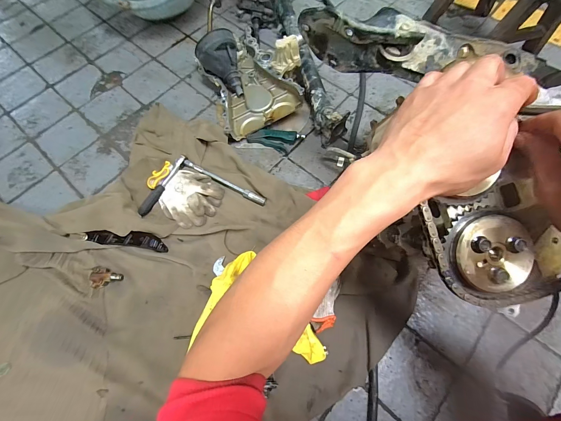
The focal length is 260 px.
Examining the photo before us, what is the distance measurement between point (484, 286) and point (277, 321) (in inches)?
7.73

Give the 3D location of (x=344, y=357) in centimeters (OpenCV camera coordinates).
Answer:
(13.2, 30.2, 53.6)

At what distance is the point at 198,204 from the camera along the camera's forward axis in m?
0.633

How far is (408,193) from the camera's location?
0.200 m

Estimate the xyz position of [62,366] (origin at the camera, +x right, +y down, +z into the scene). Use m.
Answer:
(-0.438, 0.313, 0.522)

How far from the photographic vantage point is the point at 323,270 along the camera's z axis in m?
0.209

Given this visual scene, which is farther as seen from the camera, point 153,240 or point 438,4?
point 438,4

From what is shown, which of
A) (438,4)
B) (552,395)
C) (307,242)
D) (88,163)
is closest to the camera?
(307,242)

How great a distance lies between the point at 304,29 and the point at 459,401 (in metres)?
0.743

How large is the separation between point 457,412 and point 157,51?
120.8cm

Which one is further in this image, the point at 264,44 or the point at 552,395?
the point at 264,44

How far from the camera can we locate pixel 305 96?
74.9 cm

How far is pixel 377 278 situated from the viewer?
581 millimetres

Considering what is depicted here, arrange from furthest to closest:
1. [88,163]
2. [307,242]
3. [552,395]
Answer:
[88,163] → [552,395] → [307,242]

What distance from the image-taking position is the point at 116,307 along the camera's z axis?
574 mm

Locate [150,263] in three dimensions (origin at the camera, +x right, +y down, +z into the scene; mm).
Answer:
(-298, 121, 596)

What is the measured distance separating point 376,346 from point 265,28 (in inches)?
38.79

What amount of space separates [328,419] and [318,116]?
27.02 inches

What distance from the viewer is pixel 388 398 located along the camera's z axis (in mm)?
508

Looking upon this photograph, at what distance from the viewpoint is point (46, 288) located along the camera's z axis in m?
0.579

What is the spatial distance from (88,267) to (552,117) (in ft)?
2.606

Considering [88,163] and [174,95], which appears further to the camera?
[174,95]

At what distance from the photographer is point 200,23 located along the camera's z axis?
2.877 feet
